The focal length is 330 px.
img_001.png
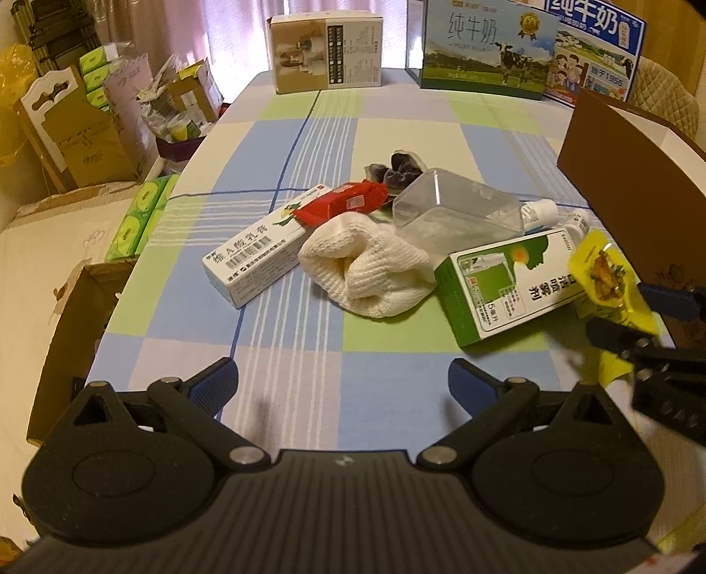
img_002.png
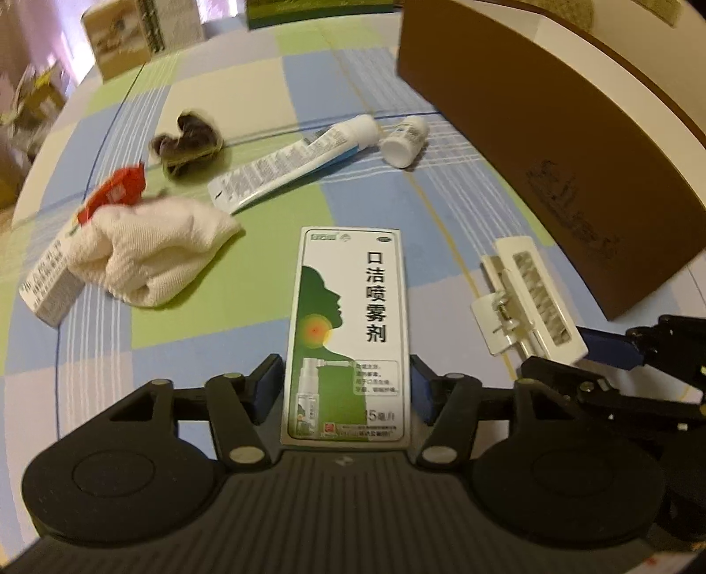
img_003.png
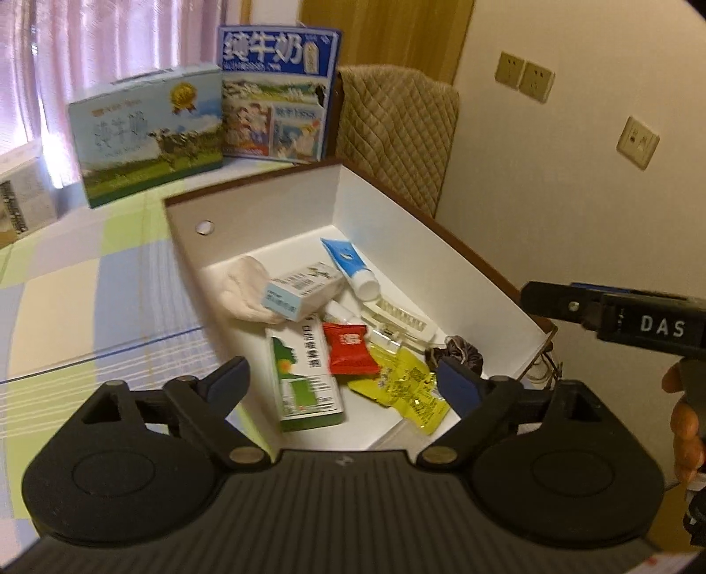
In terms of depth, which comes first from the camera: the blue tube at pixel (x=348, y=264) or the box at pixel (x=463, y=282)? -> the box
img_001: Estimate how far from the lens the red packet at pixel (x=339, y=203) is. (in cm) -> about 22 cm
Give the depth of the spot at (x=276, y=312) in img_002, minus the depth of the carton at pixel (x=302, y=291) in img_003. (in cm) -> -11 cm
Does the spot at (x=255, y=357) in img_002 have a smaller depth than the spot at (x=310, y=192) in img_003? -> yep
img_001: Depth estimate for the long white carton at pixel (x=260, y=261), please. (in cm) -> about 22 cm
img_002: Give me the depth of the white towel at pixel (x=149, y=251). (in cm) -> about 15 cm
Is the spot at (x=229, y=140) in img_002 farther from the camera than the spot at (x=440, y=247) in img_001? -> yep
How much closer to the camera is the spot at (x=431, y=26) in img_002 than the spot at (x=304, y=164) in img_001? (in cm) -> 11 cm
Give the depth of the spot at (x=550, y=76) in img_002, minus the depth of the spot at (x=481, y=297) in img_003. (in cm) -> -16 cm
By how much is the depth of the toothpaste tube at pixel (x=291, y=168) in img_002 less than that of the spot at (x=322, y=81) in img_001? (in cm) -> 25 cm
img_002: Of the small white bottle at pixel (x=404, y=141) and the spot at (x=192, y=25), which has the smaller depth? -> the small white bottle at pixel (x=404, y=141)
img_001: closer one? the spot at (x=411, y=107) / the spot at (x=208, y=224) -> the spot at (x=208, y=224)
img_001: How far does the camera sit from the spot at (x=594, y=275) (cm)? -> about 16 cm
